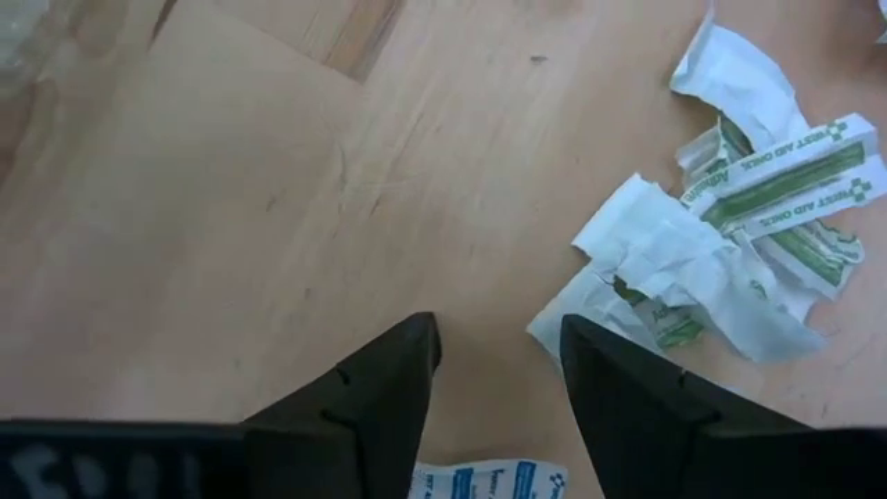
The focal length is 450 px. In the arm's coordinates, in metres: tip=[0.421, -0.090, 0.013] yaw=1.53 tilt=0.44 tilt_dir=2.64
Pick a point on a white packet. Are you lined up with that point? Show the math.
White packet: at (728, 74)
Spot straight below the gripper: (488, 332)
Offset right in the picture ≈ 0.060 m
Offset up in the picture ≈ 0.065 m
Picture right, in the arm's axes = (cos(yaw), sin(yaw)) = (cos(1.53), sin(1.53)) = (0.041, 0.999)
Picture up, in the arm's axes = (-sin(yaw), cos(yaw)) = (-0.999, 0.041)
Move = offset right × picture right + offset up × picture up = 0.060 × (0.041, 0.999) + 0.065 × (-0.999, 0.041) = (-0.062, 0.063) m
Target = tip + move = (0.421, -0.090) + (-0.062, 0.063) = (0.359, -0.027) m
Distance to move = √((-0.062)² + 0.063²) = 0.088 m
Lined up (within 0.02 m)? 0.088 ≥ 0.02, so no
